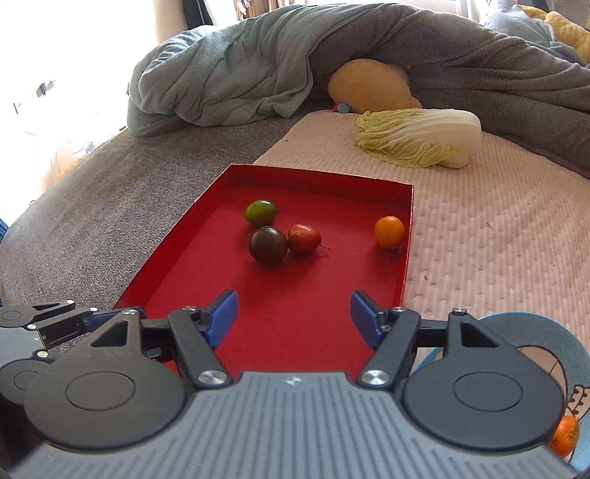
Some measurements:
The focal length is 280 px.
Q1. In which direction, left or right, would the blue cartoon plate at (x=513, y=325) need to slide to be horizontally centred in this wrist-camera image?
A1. left

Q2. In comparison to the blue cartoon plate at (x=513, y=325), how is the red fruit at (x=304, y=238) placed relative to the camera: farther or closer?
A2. farther

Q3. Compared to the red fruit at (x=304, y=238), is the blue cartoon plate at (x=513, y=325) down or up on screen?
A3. down

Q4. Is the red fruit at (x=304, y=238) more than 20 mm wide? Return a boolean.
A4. true

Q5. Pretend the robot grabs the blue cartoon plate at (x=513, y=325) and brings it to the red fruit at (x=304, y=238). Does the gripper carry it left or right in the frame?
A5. left

